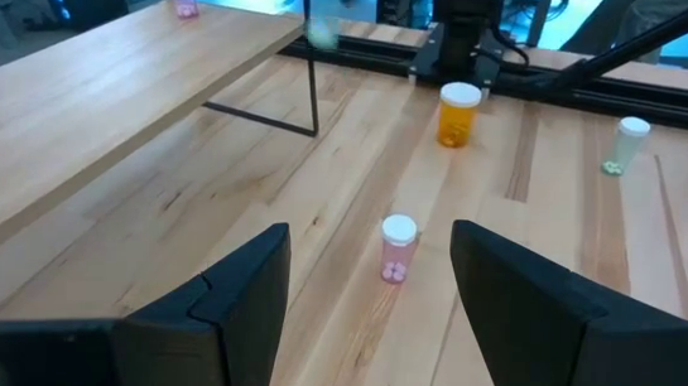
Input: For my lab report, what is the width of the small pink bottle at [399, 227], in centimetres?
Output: 2.6 cm
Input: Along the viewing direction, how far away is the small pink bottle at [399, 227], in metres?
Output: 0.322 m
